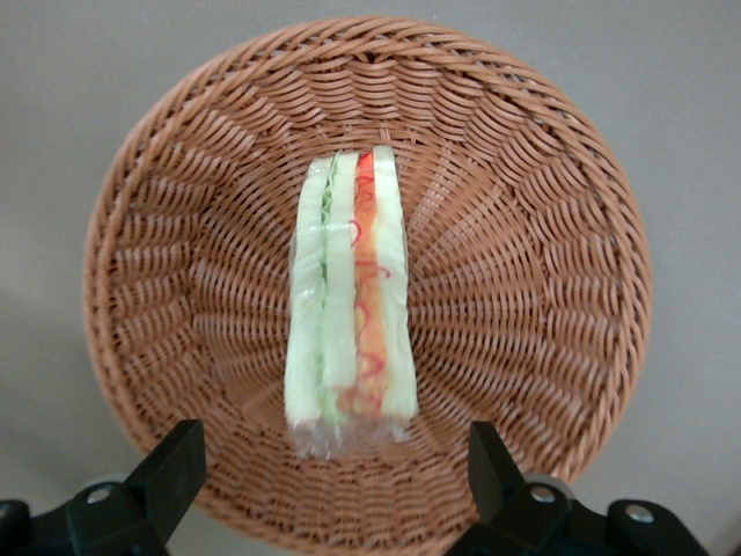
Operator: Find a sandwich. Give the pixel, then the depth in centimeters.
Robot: (349, 302), 18 centimeters
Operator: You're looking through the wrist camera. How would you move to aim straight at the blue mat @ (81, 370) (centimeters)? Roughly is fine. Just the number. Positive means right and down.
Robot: Not in frame
